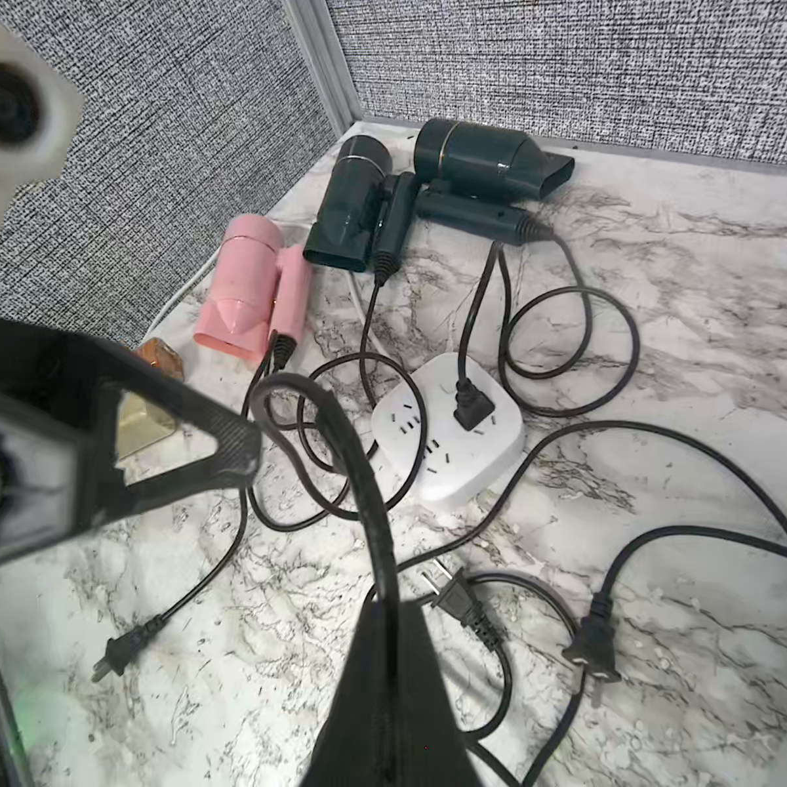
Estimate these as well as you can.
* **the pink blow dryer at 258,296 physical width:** 9.8 cm
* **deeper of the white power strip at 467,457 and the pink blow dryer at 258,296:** the pink blow dryer
